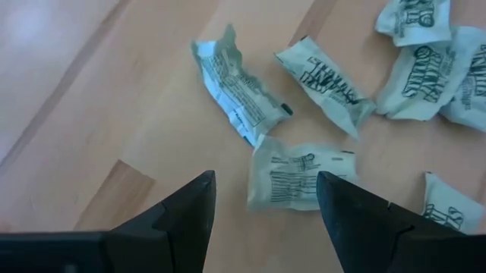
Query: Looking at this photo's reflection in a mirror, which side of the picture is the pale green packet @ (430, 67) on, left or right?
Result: Left.
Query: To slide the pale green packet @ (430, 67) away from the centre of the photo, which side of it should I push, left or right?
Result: Left.
